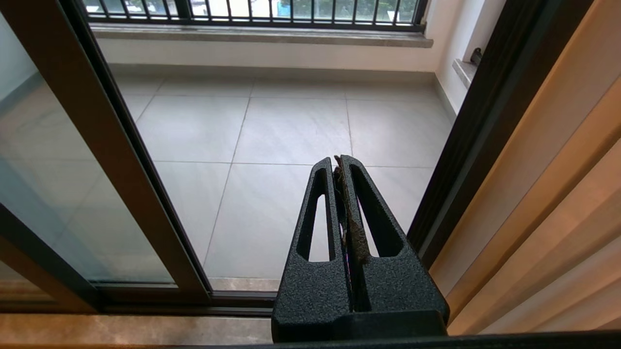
Camera-to-point (113, 106) range (feet)? Somewhere near 1.7 feet.
Depth estimate for point (433, 150), please. Give it in feet. Roughly 5.4 feet from the viewpoint.
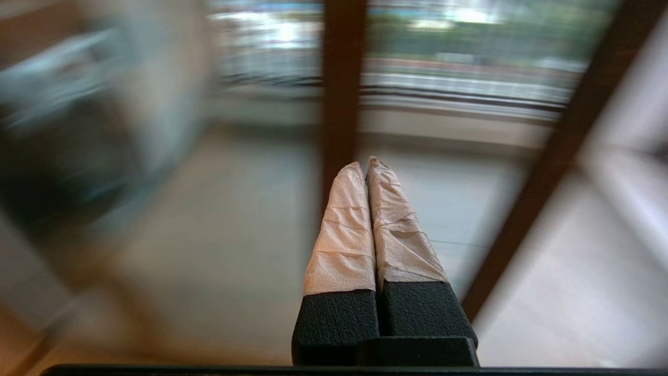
Camera-to-point (480, 214) range (feet)? Somewhere near 6.0 feet.
Depth estimate for point (230, 183), please. Give it in feet. Roughly 6.4 feet from the viewpoint.
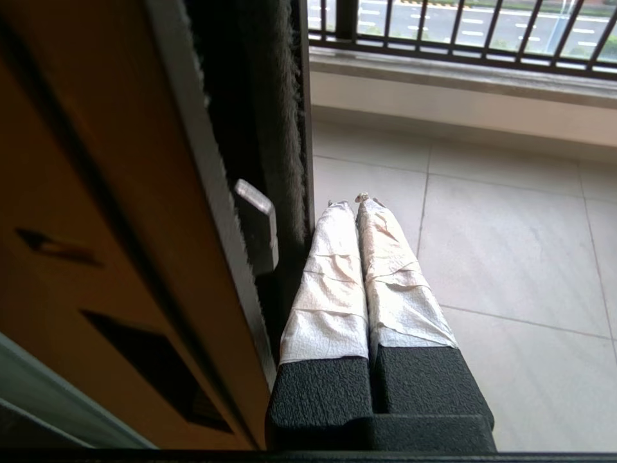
Camera-to-point (604, 439) range (feet)? Somewhere near 3.4 feet.
Depth estimate for point (608, 319), please. Give it in feet. Roughly 4.1 feet from the viewpoint.
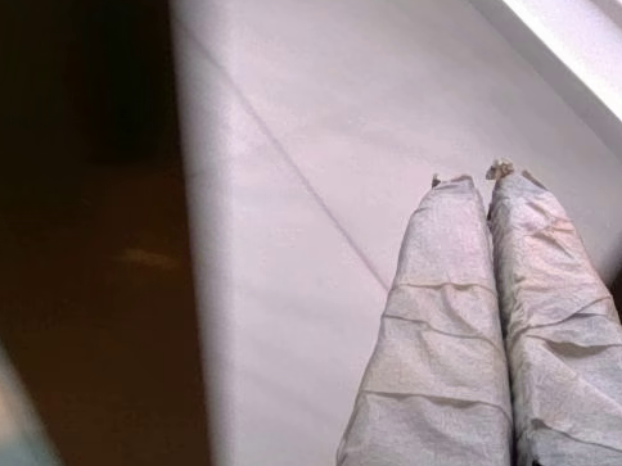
Camera-to-point (559, 54) range (feet)? Somewhere near 5.6 feet.
Depth estimate for point (309, 385), please. Give it in feet. Roughly 4.5 feet from the viewpoint.
